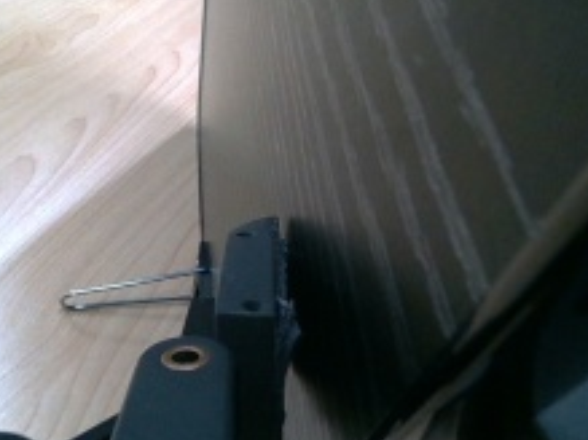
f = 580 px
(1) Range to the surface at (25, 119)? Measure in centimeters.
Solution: 33.6
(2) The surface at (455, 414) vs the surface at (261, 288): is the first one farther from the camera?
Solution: No
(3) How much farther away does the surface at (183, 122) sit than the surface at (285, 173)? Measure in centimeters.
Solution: 26.6
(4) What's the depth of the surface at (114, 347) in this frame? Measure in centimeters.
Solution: 27.6
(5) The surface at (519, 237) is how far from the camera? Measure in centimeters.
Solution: 4.5
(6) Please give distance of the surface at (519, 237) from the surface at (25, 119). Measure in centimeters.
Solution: 34.3
